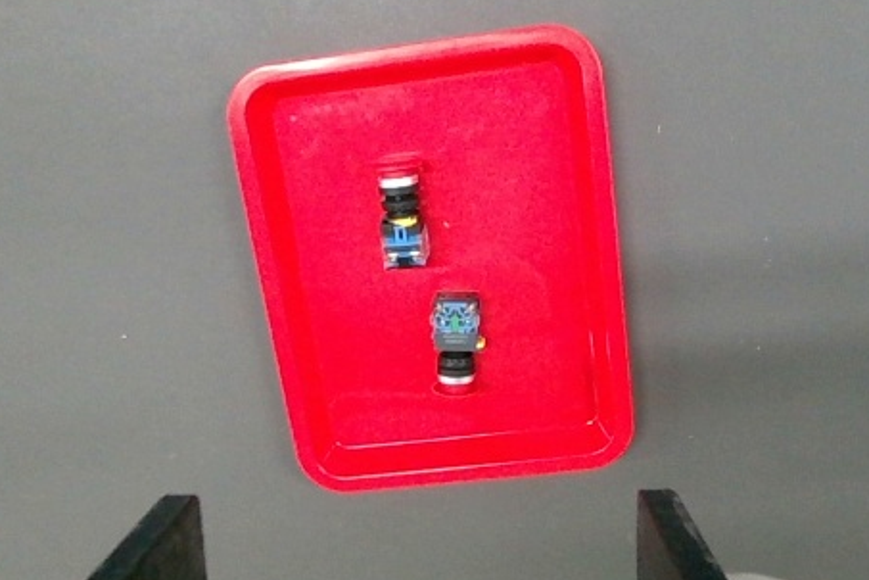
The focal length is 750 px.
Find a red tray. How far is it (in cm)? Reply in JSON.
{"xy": [495, 116], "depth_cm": 54.3}
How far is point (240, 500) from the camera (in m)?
0.63
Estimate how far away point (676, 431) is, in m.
0.59
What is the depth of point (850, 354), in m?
0.57
